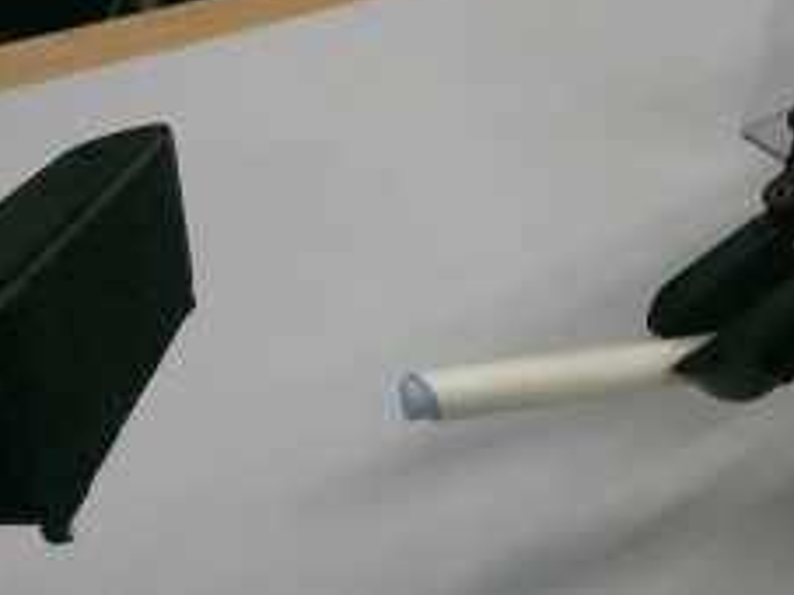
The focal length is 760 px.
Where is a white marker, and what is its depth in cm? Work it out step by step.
Pixel: (603, 372)
Opposite edges: (402, 400), (676, 363)
Span in pixels = sqrt((676 - 402)^2 + (400 - 363)^2) = 276 px
Actual span: about 7.0 cm
Depth = focal length * actual span / span in pixels = 760 * 7.0 / 276 = 19.3 cm
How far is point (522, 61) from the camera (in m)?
0.419
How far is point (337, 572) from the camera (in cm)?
20.4
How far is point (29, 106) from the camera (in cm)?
38.8
